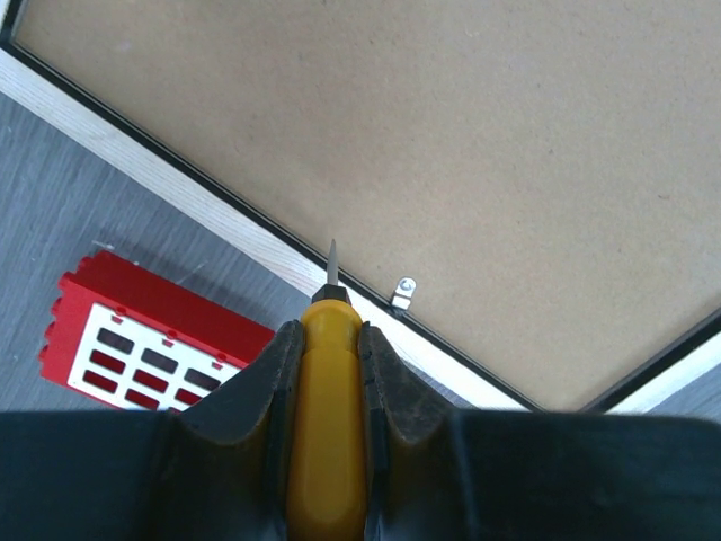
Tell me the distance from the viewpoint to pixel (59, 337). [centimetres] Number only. 22.0
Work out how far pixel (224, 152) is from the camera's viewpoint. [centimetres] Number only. 20.6
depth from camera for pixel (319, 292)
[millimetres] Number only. 152
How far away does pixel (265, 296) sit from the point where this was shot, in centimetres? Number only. 24.4
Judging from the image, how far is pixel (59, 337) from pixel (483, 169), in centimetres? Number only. 20.6
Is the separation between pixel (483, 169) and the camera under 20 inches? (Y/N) Y.
